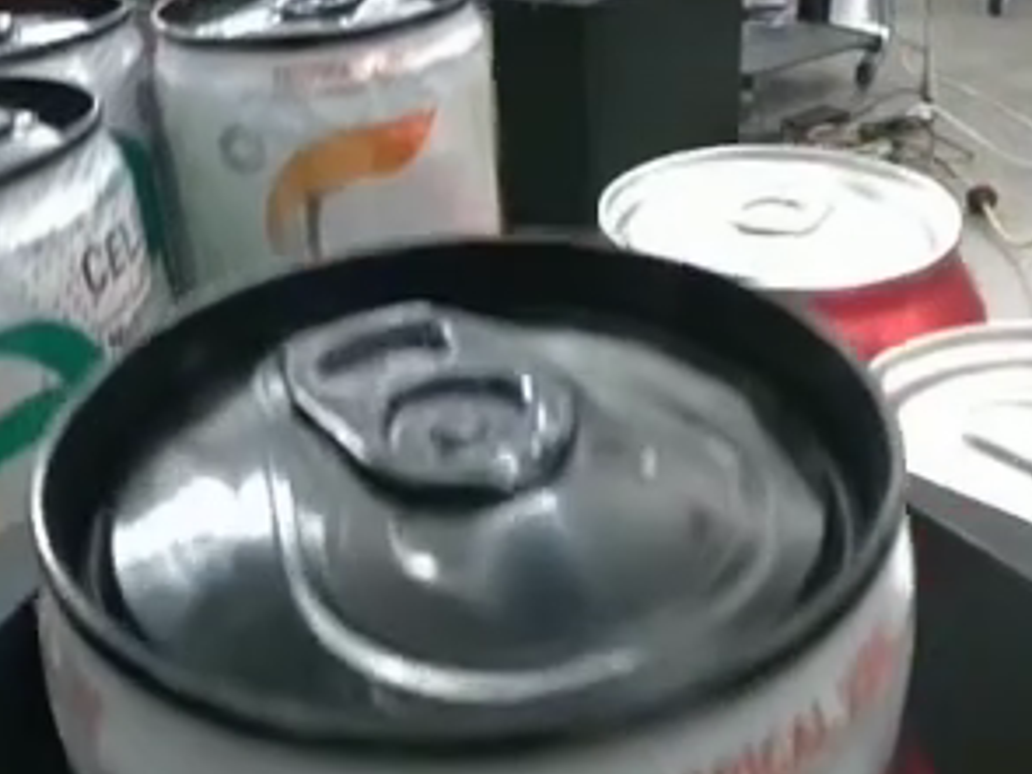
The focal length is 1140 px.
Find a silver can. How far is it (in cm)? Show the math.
Location: (474, 590)
Endpoints: (43, 588), (914, 588)
Span in the image = 914 - 43 = 871 px
Actual span: about 5.4 cm
Distance = focal length * actual span / span in the image = 1140 * 5.4 / 871 = 7.1 cm
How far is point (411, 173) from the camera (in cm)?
17.8
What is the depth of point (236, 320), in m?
0.09
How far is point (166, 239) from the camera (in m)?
0.20
